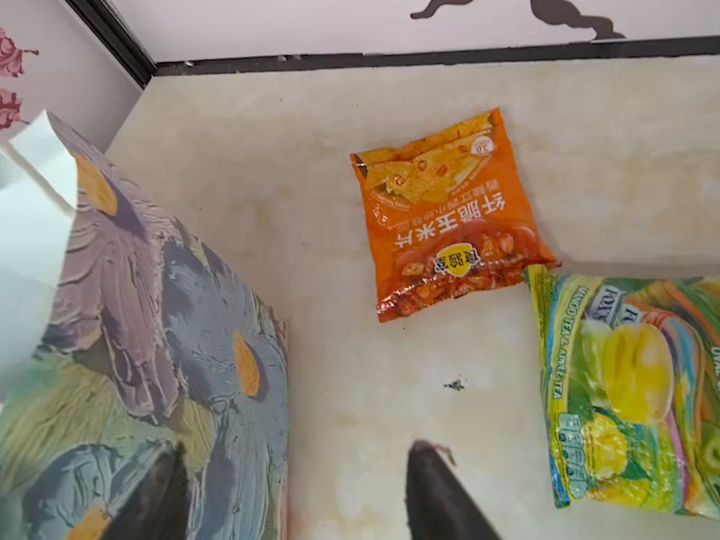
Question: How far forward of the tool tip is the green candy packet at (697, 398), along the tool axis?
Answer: 11.0 centimeters

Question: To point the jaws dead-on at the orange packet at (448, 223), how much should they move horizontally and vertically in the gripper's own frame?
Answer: right: 12.8 centimeters and down: 9.7 centimeters

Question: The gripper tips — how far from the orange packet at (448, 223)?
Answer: 31.0 centimeters

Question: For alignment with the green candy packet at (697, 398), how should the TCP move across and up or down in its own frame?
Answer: right: 21.0 centimeters and down: 10.7 centimeters

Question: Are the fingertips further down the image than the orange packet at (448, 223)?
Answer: yes

